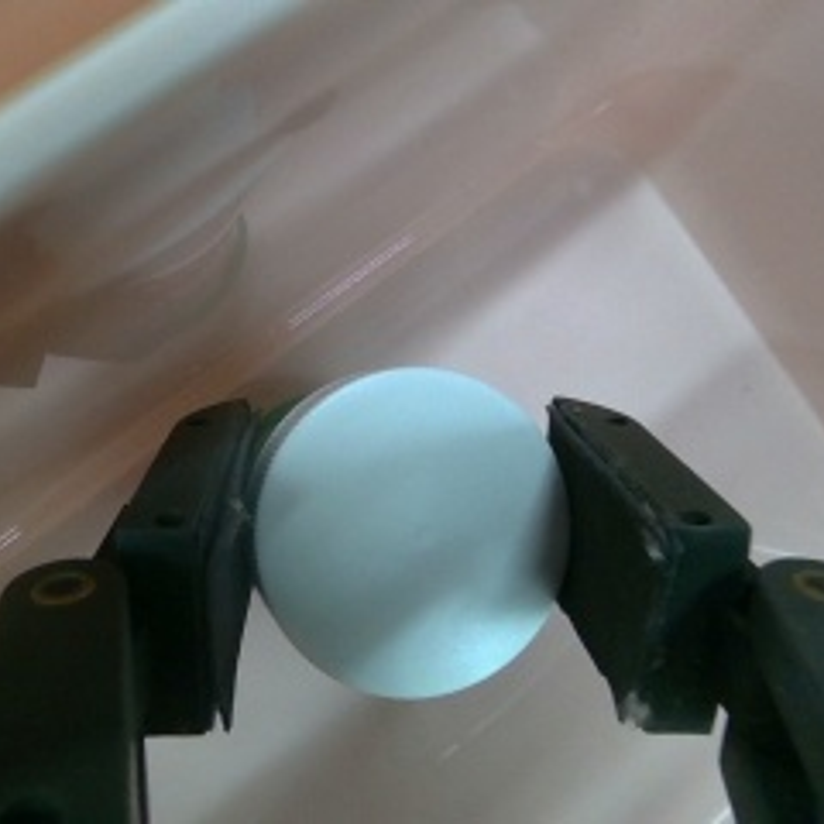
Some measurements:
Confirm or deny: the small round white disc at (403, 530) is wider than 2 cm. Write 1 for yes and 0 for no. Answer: 1
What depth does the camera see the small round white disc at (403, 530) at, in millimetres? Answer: Its depth is about 76 mm.
